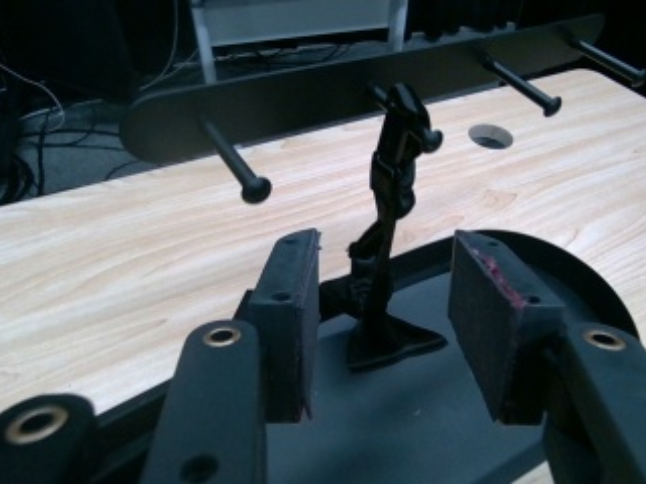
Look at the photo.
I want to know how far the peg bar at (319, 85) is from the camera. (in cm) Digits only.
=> 15.7
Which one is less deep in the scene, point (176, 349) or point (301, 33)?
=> point (176, 349)
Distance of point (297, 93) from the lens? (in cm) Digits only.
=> 15.5
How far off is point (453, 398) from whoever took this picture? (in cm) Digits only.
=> 27.3
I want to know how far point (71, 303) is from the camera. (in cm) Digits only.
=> 32.2
